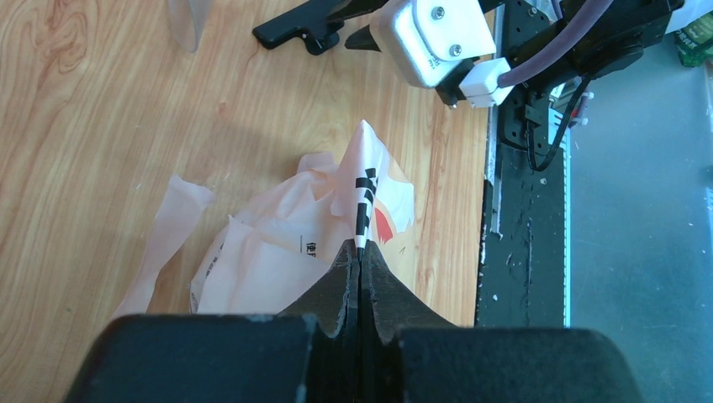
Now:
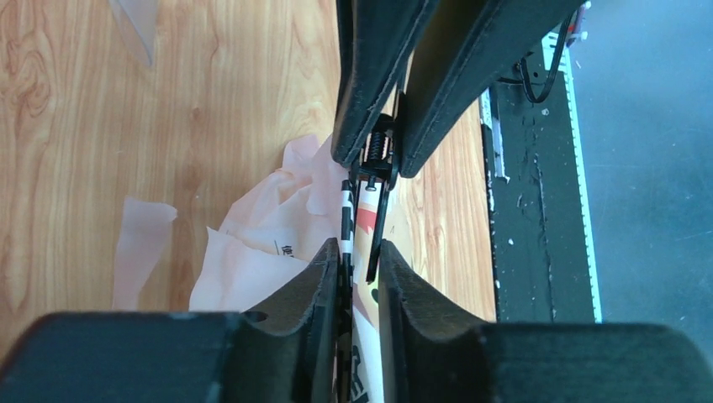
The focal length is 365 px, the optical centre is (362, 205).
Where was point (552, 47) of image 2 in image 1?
[557, 125]
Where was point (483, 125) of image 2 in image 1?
[485, 180]
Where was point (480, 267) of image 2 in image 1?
[463, 317]
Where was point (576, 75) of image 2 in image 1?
[573, 155]
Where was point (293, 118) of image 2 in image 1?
[313, 134]
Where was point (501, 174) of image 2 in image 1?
[496, 230]
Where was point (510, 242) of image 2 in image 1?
[495, 297]
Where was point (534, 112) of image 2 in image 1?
[533, 179]
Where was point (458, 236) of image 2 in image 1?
[447, 281]
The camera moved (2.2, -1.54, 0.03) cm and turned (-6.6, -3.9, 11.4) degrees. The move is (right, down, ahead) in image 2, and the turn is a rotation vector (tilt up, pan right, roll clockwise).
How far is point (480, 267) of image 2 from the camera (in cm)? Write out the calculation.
Match in image 1: (463, 317)
Lens distortion: small
With the camera's turn undone = (463, 317) rotated by (6.6, 3.9, -11.4) degrees = (503, 250)
Shift in x = 503 - 480 = 23 px
Pixels from centre = 503 - 362 = 141 px
Depth = (focal length * move right - pixels from centre * move ahead) / shift = (365 * 2.2 - 141 * 0.03) / 23 = (803 - 4.23) / 23 = 798.77 / 23 = 34.7 cm
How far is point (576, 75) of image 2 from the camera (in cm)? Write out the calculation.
Match in image 1: (573, 155)
Lens distortion: small
With the camera's turn undone = (573, 155) rotated by (6.6, 3.9, -11.4) degrees = (595, 62)
Shift in x = 595 - 576 = 19 px
Pixels from centre = 595 - 362 = 233 px
Depth = (focal length * move right - pixels from centre * move ahead) / shift = (365 * 2.2 - 233 * 0.03) / 19 = (803 - 6.99) / 19 = 796.01 / 19 = 41.9 cm
